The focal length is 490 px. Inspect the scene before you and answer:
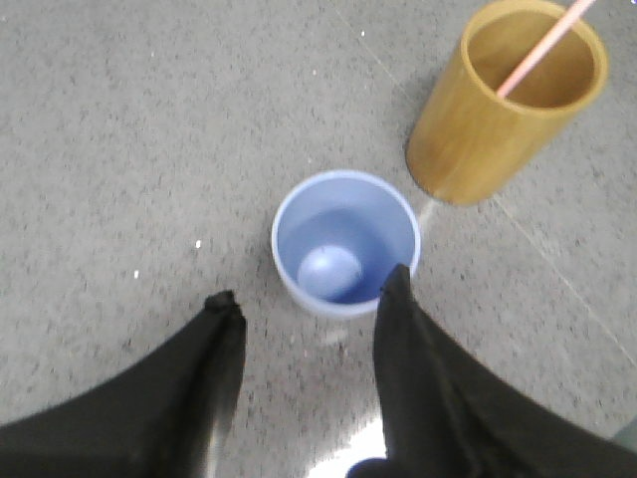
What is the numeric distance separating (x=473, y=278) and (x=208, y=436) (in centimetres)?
30.0

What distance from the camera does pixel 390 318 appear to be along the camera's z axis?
116 millimetres

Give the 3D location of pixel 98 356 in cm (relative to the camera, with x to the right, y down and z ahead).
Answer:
(-14.8, 9.3, 33.0)

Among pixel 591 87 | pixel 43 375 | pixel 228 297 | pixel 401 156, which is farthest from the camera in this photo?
pixel 401 156

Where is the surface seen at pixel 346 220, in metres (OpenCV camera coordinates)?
(0.018, 0.002, 0.316)

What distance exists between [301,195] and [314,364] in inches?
5.20

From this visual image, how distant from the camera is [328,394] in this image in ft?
1.08

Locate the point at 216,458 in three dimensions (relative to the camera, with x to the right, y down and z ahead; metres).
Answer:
(-0.021, 0.049, 0.100)

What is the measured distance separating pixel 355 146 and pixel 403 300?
0.955 ft

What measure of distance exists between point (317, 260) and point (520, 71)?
18.2 centimetres

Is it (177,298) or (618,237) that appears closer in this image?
(177,298)

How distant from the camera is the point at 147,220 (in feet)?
1.19

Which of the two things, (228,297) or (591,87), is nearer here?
(228,297)

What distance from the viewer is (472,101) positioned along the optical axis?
27.0 centimetres

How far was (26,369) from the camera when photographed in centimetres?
32.5

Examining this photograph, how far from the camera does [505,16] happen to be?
0.944 feet

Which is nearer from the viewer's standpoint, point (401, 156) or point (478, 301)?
point (478, 301)

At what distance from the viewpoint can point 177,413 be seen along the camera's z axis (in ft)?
0.24

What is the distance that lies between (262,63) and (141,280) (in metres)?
0.20

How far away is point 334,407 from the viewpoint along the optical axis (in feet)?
1.07

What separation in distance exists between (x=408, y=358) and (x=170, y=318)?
0.27 meters

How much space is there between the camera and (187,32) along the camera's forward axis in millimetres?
422

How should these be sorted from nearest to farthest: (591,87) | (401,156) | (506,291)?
(591,87) → (506,291) → (401,156)
